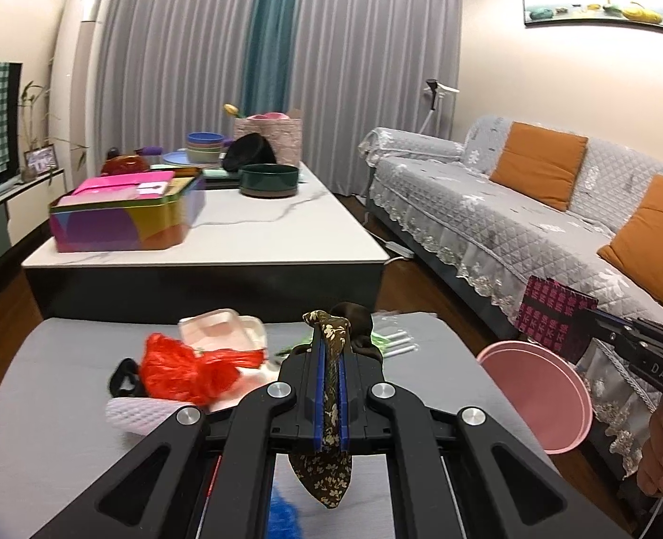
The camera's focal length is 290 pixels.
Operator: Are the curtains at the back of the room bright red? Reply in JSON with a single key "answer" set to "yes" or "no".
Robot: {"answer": "no"}
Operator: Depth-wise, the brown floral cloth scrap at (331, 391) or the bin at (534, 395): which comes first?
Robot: Out of the brown floral cloth scrap at (331, 391) and the bin at (534, 395), closest to the camera is the brown floral cloth scrap.
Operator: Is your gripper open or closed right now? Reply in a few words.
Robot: Closed, around a patterned item
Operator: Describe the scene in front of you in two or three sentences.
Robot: You are in a living room, with your gripper over a grey surface that holds a red plastic bag and other small items. Beyond it is a white-topped table with a colourful box, bowls and other containers, in front of grey and teal curtains. To the right are a sofa with a pale quilted cover and orange cushions, and a pink bin on the floor.
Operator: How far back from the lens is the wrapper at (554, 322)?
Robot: The depth of the wrapper at (554, 322) is 182 mm.
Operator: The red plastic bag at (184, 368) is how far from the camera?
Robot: Along the camera's viewing axis, the red plastic bag at (184, 368) is 249 mm out.
